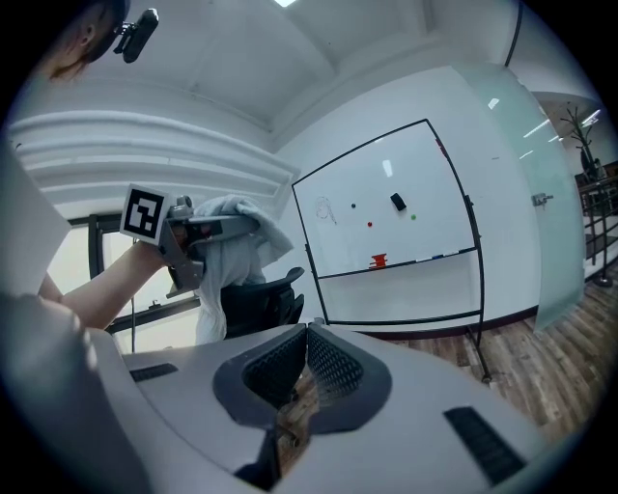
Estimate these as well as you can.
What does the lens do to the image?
Strong fisheye distortion with dark corners
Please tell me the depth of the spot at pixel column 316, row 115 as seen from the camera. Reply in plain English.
Looks like 1.44m.
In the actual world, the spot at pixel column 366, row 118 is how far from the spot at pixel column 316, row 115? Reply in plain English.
Just about 0.69m.
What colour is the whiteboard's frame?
Black
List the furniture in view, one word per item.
whiteboard, chair
